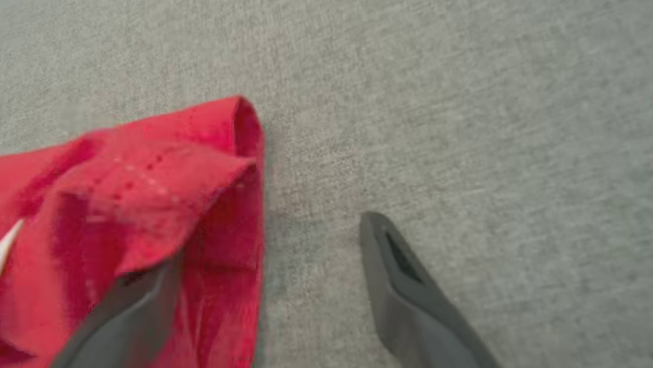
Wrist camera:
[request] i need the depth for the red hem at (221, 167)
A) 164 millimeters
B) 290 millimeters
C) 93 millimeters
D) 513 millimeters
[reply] C)
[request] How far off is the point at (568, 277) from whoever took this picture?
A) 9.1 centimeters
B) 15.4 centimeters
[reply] A)
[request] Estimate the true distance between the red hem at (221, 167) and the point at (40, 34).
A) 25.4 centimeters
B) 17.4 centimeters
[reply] B)
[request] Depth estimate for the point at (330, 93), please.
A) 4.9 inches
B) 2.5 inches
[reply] A)
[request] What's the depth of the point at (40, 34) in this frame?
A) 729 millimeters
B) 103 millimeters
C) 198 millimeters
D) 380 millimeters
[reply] C)
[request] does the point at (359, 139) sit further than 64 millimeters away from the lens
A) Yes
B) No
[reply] A)
